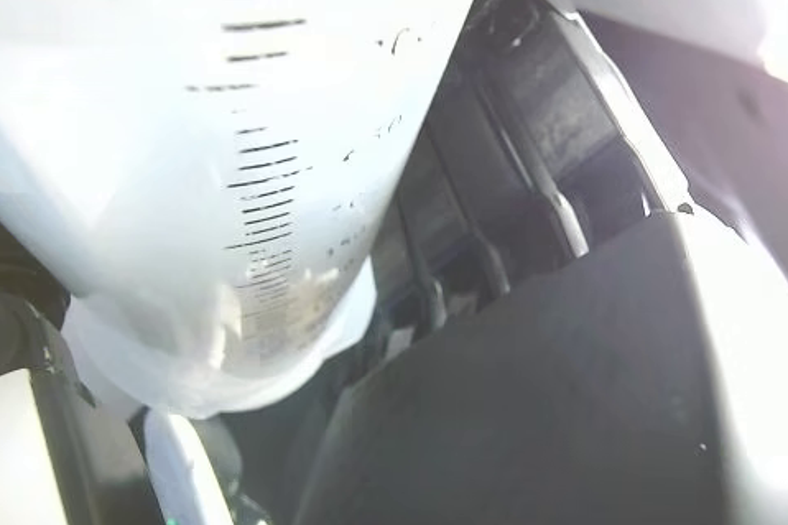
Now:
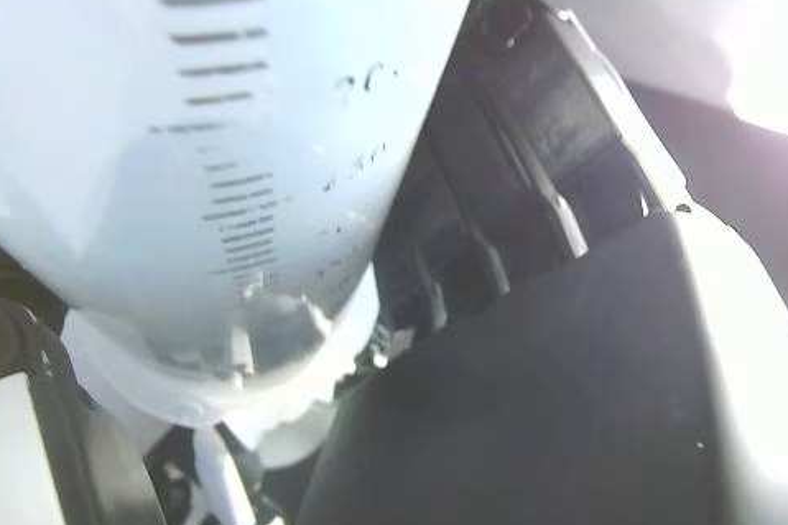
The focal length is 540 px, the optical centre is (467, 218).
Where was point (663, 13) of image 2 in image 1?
out of view
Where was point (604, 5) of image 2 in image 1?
out of view
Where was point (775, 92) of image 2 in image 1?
out of view
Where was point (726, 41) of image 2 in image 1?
out of view
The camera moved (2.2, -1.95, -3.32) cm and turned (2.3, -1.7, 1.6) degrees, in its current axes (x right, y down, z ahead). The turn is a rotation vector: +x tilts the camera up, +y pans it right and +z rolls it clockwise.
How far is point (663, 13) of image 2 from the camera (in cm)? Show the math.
In image 1: out of view, so can't triangulate
Estimated depth ~ 44.9 cm
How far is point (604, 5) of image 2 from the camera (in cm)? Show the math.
In image 1: out of view, so can't triangulate
Estimated depth ~ 46.8 cm
